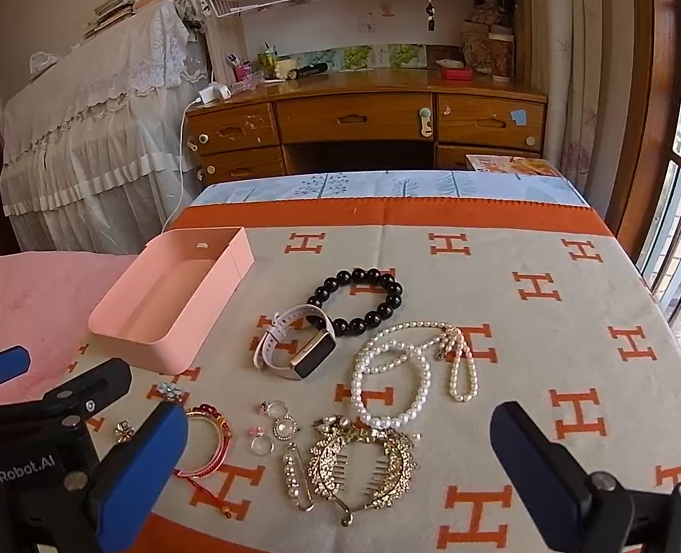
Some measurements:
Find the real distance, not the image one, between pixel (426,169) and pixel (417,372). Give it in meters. 0.991 m
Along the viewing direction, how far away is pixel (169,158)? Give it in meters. 1.195 m
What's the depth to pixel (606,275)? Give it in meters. 0.332 m
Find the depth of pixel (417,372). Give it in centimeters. 27.7 cm
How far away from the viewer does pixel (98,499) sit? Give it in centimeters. 5.0 cm
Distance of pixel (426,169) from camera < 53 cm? No
